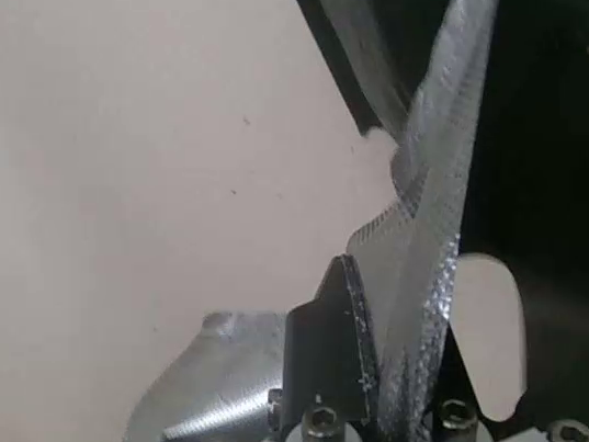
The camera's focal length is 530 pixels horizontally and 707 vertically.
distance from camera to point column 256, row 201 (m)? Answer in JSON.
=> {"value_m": 0.579}
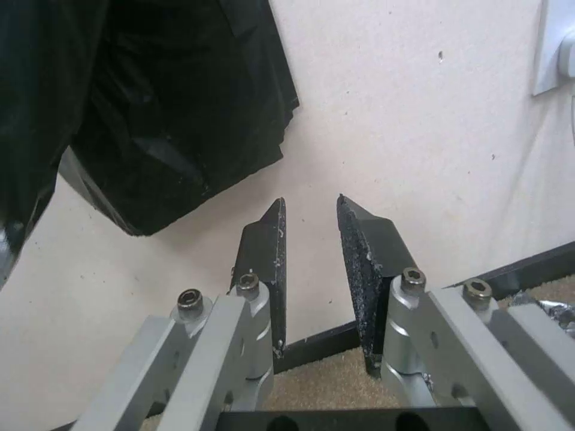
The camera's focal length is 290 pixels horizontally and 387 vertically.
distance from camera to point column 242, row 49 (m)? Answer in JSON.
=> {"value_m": 0.270}
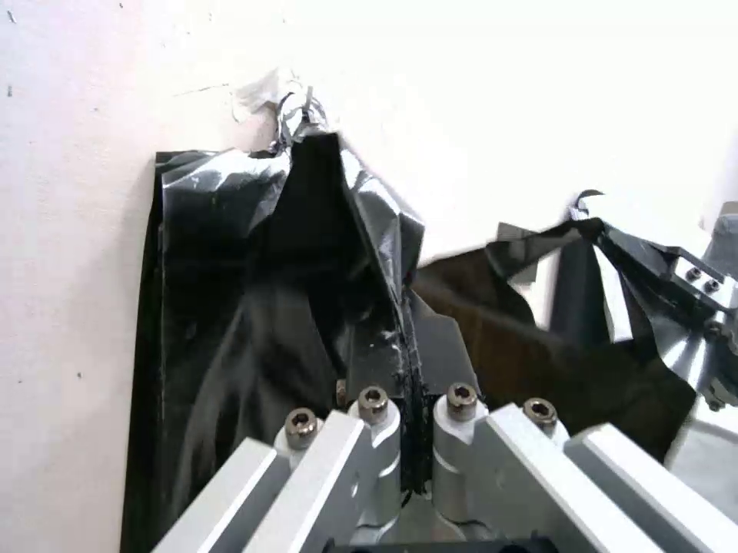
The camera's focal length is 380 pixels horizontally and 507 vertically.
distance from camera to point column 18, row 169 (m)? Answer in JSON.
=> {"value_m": 0.300}
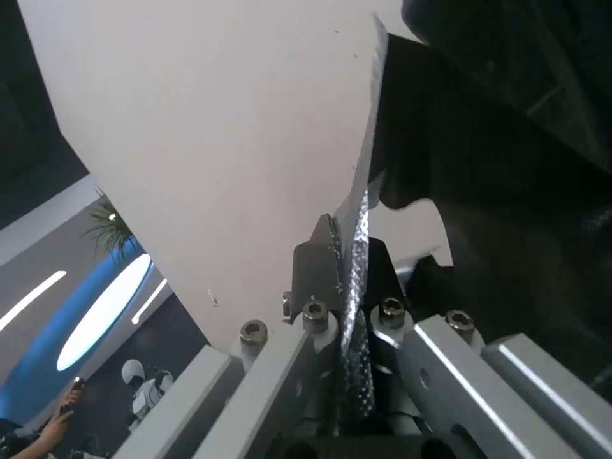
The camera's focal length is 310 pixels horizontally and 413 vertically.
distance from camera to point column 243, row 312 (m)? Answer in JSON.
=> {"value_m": 1.197}
